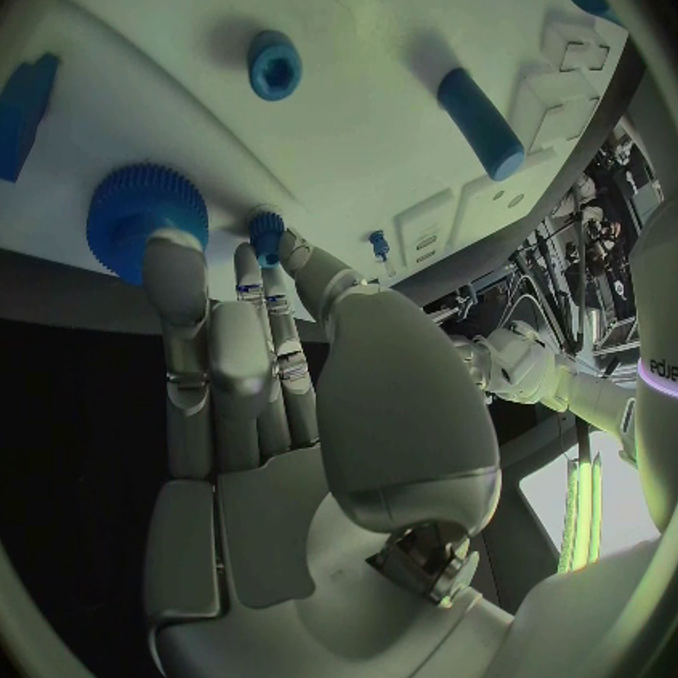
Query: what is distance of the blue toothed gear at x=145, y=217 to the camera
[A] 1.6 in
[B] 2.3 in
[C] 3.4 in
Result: B
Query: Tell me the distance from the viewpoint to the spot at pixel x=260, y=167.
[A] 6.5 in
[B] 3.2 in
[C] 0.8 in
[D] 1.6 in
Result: B
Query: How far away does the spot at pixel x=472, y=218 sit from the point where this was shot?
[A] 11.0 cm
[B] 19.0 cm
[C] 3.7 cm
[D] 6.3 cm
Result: B
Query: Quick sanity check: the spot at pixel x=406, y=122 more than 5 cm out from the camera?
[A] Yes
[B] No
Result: A
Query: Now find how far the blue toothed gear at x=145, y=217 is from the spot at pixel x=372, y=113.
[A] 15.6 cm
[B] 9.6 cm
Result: B
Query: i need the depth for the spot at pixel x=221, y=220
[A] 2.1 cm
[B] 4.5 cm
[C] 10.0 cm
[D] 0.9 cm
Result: C
